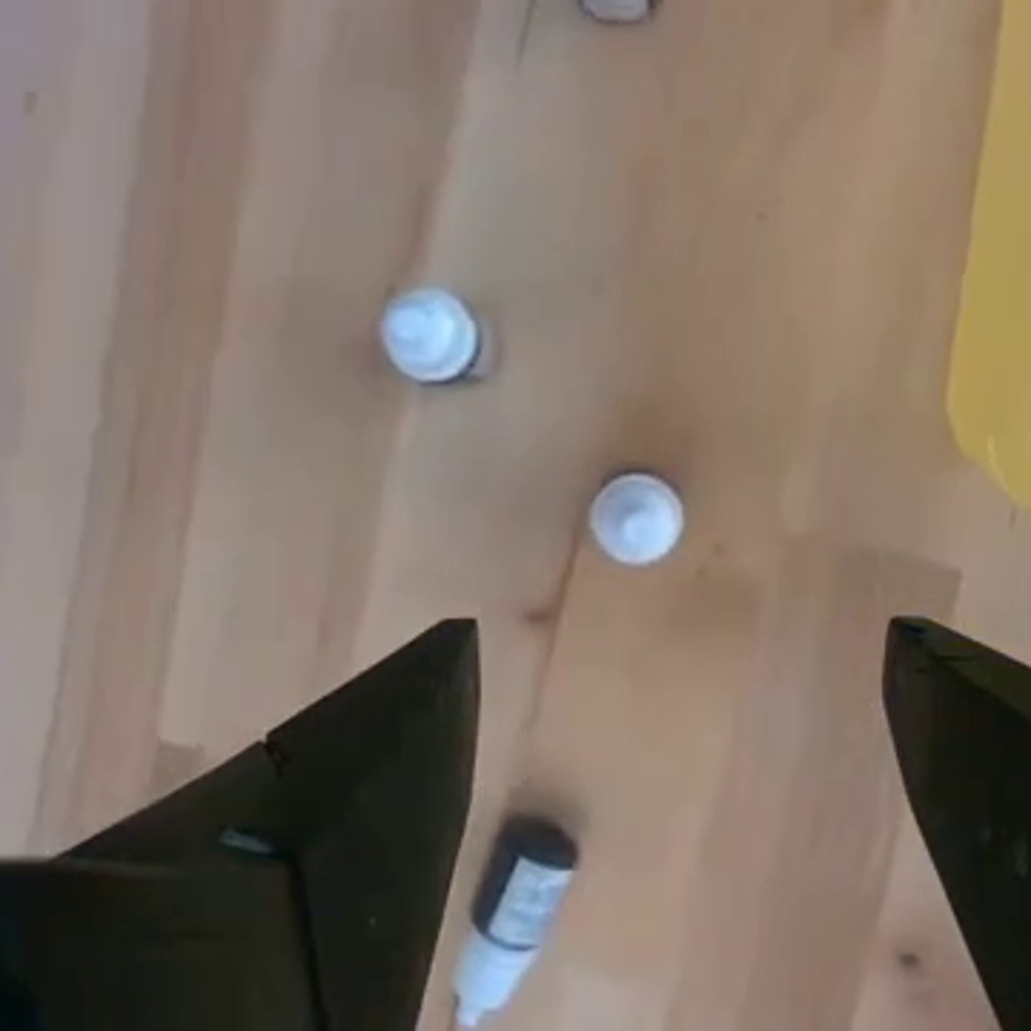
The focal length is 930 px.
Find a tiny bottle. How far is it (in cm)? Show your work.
Position in the image: (539, 854)
Opposite edges: (472, 911), (542, 938)
Span in the image = sqrt((542 - 472)**2 + (938 - 911)**2) = 75 px
Real span ~ 1.7 cm
Depth = focal length * real span / span in the image = 930 * 1.7 / 75 = 21.1 cm
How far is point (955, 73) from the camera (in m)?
0.20
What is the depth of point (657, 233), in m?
0.21
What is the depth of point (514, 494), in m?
0.22
